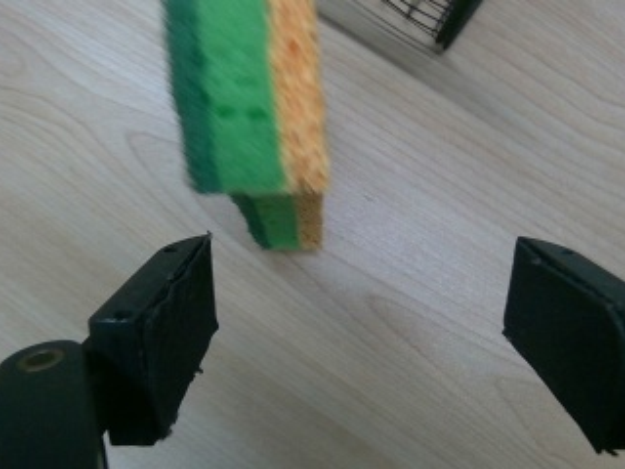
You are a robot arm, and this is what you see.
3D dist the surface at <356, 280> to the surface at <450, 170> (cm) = 6.0
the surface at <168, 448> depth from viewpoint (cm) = 16.1
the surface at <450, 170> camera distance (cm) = 17.6
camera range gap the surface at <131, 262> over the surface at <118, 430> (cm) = 10.0
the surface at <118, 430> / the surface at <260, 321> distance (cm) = 9.8
